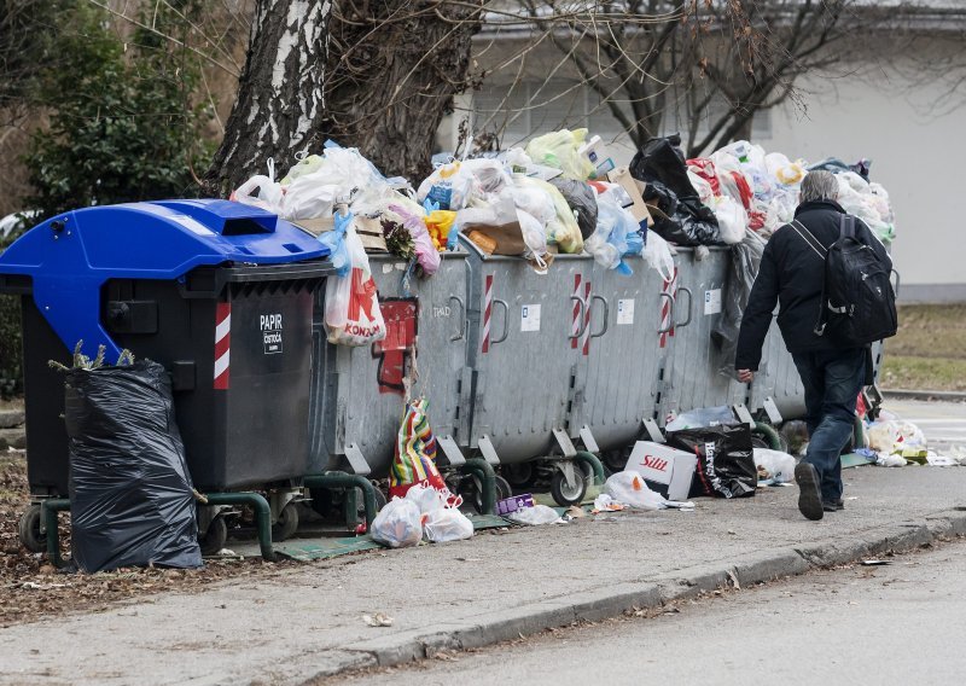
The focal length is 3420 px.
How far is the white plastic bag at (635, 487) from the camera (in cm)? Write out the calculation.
Edge pixels: (610, 475), (666, 507)
True span: about 35.6 cm
Apparent span = sqrt((666 - 610)^2 + (507 - 475)^2) = 64 px
Distance = focal length * true span / apparent span = 3420 * 35.6 / 64 = 1902.4 cm
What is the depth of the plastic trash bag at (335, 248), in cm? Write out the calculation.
Edge pixels: (338, 211), (335, 274)
True span: about 29.9 cm
Apparent span = sqrt((338 - 335)^2 + (274 - 211)^2) = 63 px
Distance = focal length * true span / apparent span = 3420 * 29.9 / 63 = 1623.1 cm
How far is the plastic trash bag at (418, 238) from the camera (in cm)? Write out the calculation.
Edge pixels: (394, 202), (433, 274)
True span: about 40.4 cm
Apparent span = sqrt((433 - 394)^2 + (274 - 202)^2) = 82 px
Distance = focal length * true span / apparent span = 3420 * 40.4 / 82 = 1685.0 cm
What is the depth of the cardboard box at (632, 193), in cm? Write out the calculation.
Edge pixels: (615, 168), (654, 223)
True span: about 41.0 cm
Apparent span = sqrt((654 - 615)^2 + (223 - 168)^2) = 67 px
Distance = focal length * true span / apparent span = 3420 * 41.0 / 67 = 2092.8 cm
